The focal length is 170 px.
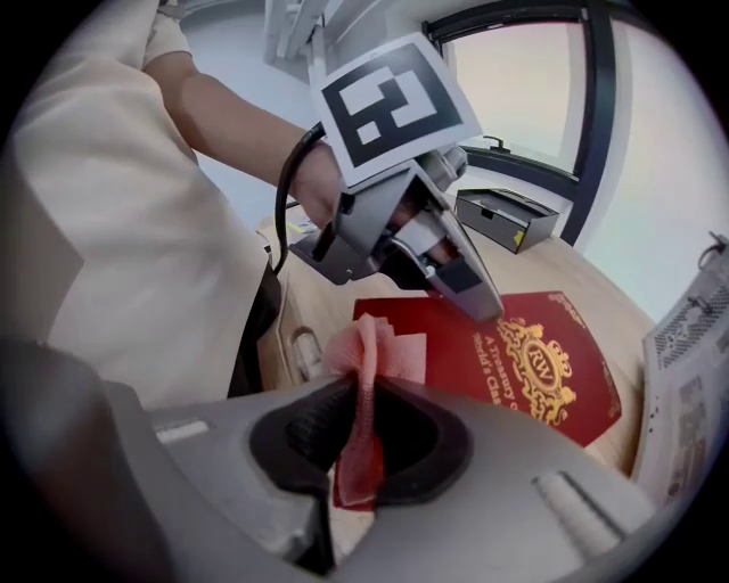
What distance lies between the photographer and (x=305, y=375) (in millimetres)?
178

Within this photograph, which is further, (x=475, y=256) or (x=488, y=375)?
(x=488, y=375)

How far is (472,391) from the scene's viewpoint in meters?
0.116

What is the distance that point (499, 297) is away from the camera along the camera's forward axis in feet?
0.359

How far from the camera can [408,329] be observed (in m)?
0.149

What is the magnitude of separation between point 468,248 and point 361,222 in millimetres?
61

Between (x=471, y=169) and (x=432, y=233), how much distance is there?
3.664 feet

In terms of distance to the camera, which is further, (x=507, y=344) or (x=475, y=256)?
(x=507, y=344)

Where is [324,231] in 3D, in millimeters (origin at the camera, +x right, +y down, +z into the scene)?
(-33, -46, 130)

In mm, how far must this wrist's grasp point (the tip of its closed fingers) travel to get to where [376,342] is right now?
24

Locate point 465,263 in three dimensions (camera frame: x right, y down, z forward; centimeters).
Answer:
(5.8, -1.5, 9.1)

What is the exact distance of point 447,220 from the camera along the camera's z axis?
0.082 m

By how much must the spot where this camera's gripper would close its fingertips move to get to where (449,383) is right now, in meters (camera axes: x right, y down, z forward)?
(0.073, 0.021, 0.012)

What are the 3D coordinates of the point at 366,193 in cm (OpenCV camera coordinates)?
(0.0, -4.7, 7.7)

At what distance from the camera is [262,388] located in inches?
6.54

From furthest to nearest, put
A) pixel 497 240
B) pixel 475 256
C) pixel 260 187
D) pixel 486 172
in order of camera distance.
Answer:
pixel 260 187 → pixel 486 172 → pixel 497 240 → pixel 475 256

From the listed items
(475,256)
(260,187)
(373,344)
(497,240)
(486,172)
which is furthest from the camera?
(260,187)

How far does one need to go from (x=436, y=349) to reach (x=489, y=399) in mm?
63

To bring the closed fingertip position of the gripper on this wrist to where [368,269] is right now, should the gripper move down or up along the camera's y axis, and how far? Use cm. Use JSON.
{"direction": "up", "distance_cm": 6.9}

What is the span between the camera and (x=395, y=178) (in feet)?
0.224

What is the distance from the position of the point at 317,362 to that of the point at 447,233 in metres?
0.184

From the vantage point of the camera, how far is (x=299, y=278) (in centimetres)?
30.1

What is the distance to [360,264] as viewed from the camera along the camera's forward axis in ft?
0.423

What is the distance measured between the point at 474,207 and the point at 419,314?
1.185 feet

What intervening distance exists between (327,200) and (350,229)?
0.046 m

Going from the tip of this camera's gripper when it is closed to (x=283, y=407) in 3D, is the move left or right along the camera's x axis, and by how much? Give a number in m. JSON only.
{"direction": "left", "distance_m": 0.025}
